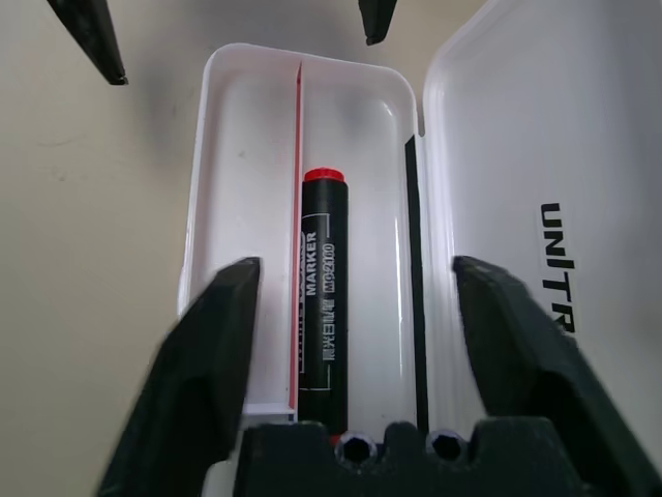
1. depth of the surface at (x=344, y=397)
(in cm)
It's 13.9 centimeters away.
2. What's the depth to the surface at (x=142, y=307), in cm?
About 14.4 centimeters.
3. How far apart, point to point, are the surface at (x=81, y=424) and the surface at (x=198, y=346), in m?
I get 0.082 meters.
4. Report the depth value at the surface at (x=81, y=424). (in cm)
Maybe 13.2 centimeters.
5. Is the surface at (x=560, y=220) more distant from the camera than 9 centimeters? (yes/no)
Yes.
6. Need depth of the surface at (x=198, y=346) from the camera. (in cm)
The depth is 8.3 centimeters.
